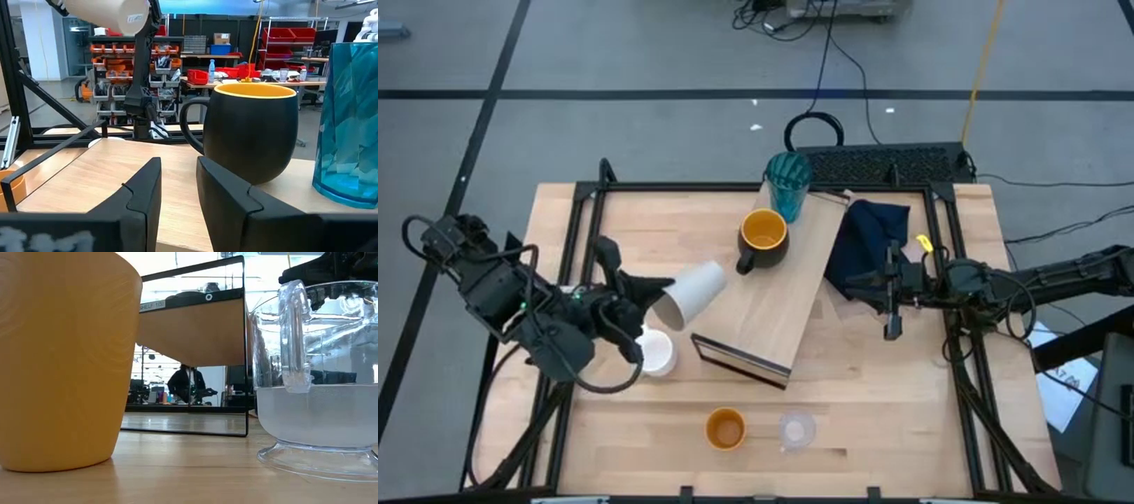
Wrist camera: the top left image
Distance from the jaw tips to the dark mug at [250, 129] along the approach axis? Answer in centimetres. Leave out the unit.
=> 11.2
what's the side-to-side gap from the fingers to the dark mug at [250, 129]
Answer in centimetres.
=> right: 8.1
